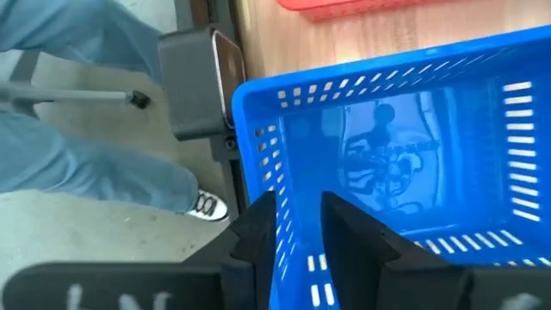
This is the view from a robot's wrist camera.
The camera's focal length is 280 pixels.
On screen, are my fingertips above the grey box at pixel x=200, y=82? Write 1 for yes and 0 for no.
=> 0.
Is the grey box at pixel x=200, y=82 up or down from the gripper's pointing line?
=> To aim directly at the grey box at pixel x=200, y=82, the end effector must shift, in its own frame, up.
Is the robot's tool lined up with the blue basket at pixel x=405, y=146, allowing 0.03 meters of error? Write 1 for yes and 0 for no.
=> 0
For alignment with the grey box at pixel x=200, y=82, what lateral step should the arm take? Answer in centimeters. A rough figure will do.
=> Roughly 4 centimeters to the left for the grey box at pixel x=200, y=82.
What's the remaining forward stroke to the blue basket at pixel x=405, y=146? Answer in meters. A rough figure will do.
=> 0.06 meters in the pointing direction.
